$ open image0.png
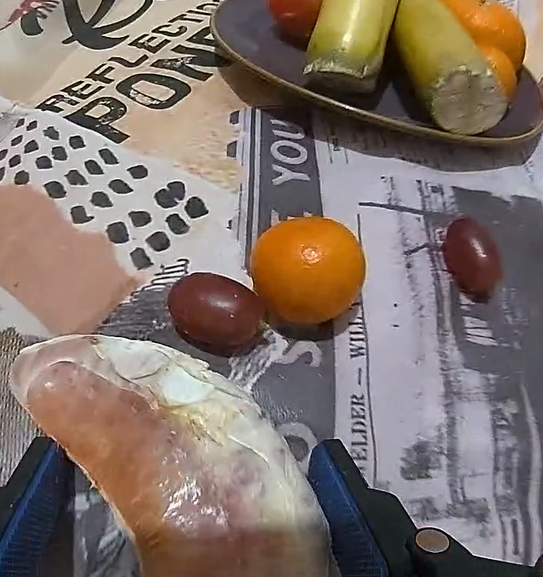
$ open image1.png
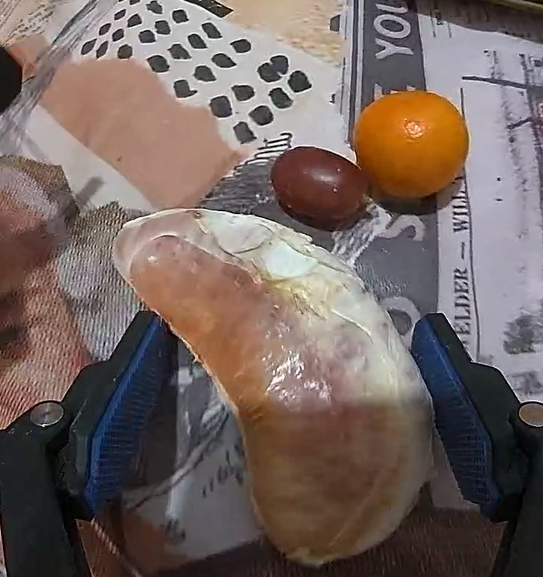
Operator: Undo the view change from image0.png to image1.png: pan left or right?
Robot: Right
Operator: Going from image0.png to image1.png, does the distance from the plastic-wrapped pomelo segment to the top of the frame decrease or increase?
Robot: Decrease
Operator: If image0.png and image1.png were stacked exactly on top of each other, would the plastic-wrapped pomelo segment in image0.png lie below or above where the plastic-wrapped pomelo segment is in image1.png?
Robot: Below
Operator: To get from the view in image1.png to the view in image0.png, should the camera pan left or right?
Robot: Right
